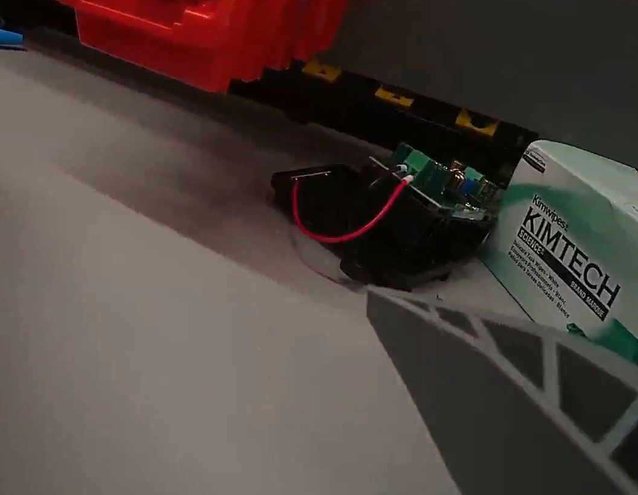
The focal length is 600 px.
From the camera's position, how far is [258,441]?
205 mm

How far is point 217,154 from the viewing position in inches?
15.58

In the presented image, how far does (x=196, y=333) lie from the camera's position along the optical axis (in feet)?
0.79

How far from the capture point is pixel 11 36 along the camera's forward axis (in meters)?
0.47

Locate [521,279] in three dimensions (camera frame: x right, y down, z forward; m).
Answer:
(0.104, 0.017, 0.326)

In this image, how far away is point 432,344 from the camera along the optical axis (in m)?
0.10

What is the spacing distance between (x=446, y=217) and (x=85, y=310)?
171 mm

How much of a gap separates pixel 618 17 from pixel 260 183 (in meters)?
0.21

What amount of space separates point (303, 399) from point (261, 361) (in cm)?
2.2

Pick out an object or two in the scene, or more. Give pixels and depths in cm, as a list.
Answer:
- tissue box (627, 279): 26.4 cm

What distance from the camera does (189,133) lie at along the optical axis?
16.29 inches

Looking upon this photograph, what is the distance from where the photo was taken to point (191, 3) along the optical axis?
8.69 inches

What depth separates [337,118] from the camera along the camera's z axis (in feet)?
1.61

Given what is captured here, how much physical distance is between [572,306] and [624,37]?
134 mm

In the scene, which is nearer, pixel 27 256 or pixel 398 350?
pixel 398 350

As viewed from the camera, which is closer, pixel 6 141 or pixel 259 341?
pixel 259 341

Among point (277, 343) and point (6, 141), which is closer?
point (277, 343)

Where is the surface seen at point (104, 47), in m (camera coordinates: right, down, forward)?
(-0.096, -0.091, 0.252)
